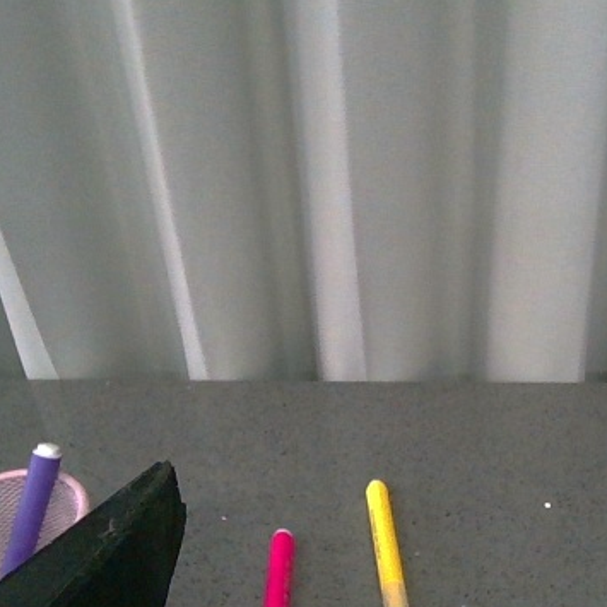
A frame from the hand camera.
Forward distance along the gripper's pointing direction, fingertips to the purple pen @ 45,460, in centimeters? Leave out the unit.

18.8

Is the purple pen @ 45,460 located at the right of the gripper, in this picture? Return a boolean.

False

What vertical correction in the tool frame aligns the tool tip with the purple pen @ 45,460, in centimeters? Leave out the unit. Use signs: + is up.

-15.8

